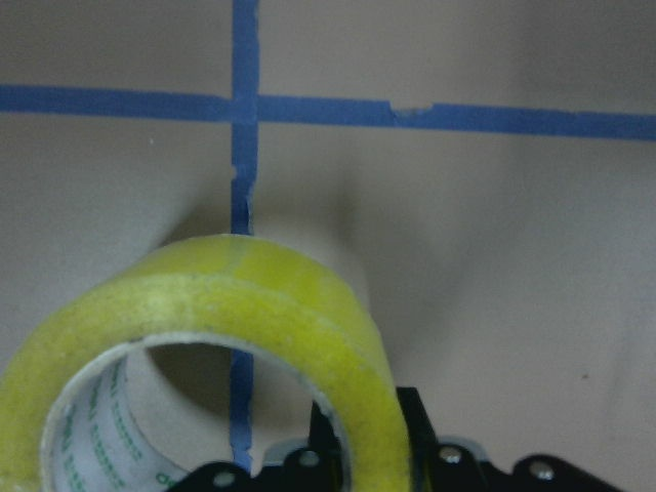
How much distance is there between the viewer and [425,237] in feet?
0.620

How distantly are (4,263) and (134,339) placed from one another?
0.360ft

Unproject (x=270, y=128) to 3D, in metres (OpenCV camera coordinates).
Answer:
(-0.022, -0.044, 0.177)

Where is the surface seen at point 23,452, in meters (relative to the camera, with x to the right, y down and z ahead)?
(-0.076, 0.051, 0.118)

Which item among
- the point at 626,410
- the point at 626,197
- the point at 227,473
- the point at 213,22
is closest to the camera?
the point at 227,473

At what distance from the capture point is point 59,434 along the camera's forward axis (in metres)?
0.125

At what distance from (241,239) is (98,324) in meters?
0.054

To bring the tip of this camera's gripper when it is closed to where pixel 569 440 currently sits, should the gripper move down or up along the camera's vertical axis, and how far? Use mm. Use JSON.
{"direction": "down", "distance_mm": 30}

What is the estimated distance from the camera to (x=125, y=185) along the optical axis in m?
0.180

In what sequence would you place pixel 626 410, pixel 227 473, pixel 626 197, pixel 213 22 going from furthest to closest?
pixel 626 410, pixel 626 197, pixel 213 22, pixel 227 473

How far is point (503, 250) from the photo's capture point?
0.192m

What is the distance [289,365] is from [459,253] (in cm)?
10.2

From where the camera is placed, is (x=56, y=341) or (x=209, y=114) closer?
(x=56, y=341)

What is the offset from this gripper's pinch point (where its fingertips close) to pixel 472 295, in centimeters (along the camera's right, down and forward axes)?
(4.6, -3.8, 3.5)

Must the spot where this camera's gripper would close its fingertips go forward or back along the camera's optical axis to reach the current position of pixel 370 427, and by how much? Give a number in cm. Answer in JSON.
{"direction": "back", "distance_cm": 4.3}

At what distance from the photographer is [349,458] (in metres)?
0.120

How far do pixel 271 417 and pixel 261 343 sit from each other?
106mm

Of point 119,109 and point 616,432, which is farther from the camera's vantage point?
point 616,432

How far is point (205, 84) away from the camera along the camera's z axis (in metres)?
0.172

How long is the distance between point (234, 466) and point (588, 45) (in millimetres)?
183

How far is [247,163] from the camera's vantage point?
180 mm

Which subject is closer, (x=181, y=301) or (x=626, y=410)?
(x=181, y=301)

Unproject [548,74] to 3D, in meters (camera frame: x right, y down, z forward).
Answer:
(0.081, -0.064, 0.176)

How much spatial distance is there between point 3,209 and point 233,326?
127mm

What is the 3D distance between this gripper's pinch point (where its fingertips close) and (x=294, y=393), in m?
0.051

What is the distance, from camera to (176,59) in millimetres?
170

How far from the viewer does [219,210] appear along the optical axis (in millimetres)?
183
